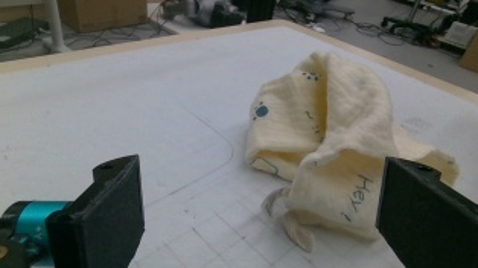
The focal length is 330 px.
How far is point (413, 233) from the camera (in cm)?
8.4
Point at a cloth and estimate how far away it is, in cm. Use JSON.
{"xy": [305, 125], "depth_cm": 25.6}
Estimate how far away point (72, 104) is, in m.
0.29
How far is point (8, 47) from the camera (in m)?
1.83
